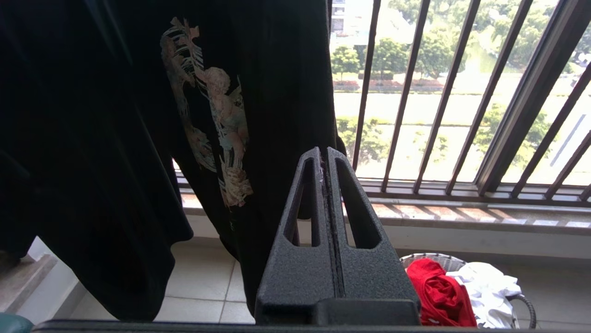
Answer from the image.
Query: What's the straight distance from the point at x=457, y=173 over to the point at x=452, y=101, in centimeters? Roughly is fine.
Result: 29 cm
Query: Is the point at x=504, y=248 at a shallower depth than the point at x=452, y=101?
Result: no
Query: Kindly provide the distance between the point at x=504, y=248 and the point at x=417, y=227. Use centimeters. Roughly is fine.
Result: 38 cm
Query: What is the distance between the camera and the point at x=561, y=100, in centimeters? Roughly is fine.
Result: 95 cm
